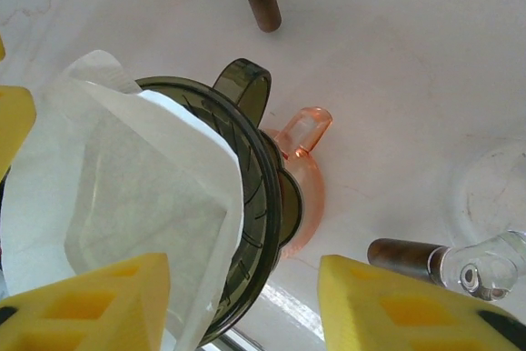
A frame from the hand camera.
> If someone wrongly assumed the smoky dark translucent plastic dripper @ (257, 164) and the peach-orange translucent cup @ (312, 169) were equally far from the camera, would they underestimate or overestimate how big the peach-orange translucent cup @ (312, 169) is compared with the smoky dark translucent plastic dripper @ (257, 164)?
Underestimate.
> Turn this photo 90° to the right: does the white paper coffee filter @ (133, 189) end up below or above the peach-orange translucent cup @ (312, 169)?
Above.
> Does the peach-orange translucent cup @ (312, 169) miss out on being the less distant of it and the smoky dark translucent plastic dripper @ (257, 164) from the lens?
Yes.
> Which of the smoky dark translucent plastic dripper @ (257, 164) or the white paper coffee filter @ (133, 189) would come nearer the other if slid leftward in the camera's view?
The smoky dark translucent plastic dripper.
